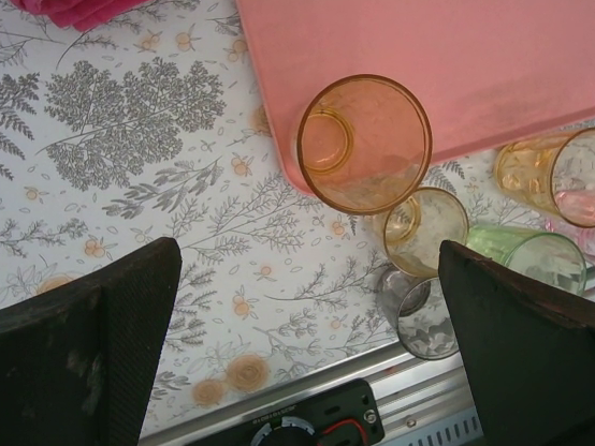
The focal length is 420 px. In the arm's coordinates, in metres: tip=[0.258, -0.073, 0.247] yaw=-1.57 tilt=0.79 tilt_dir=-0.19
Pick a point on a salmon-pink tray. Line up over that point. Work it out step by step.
Salmon-pink tray: at (507, 32)
Where the gripper would land: (263, 191)
Gap right in the picture ≈ 0.237 m
Gap up in the picture ≈ 0.150 m
Picture right, in the arm's axes = (cos(yaw), sin(yaw)) = (cos(-1.57), sin(-1.57)) = (0.001, -1.000)
Picture up, in the arm's axes = (-sin(yaw), cos(yaw)) = (1.000, 0.001)
Move = gap right · picture right + gap up · picture up = 0.237 · (0.001, -1.000) + 0.150 · (1.000, 0.001) = (0.150, -0.237) m
Target = tip + move = (0.258, -0.073) + (0.150, -0.237) = (0.408, -0.310) m
Distance to move = √(0.150² + (-0.237)²) = 0.280 m
Lined up before the move (within 0.02 m)? 0.280 ≥ 0.02, so no
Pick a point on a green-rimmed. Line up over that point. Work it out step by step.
Green-rimmed: at (548, 257)
Where the gripper would land: (263, 191)
Gap right in the picture ≈ 0.246 m
Gap up in the picture ≈ -0.059 m
Picture right, in the arm's axes = (cos(yaw), sin(yaw)) = (cos(-1.57), sin(-1.57)) = (0.001, -1.000)
Picture up, in the arm's axes = (-sin(yaw), cos(yaw)) = (1.000, 0.001)
Move = gap right · picture right + gap up · picture up = 0.246 · (0.001, -1.000) + (-0.059) · (1.000, 0.001) = (-0.059, -0.246) m
Target = tip + move = (0.258, -0.073) + (-0.059, -0.246) = (0.199, -0.319) m
Distance to move = √((-0.059)² + (-0.246)²) = 0.253 m
Lined up before the move (within 0.02 m)? 0.253 ≥ 0.02, so no
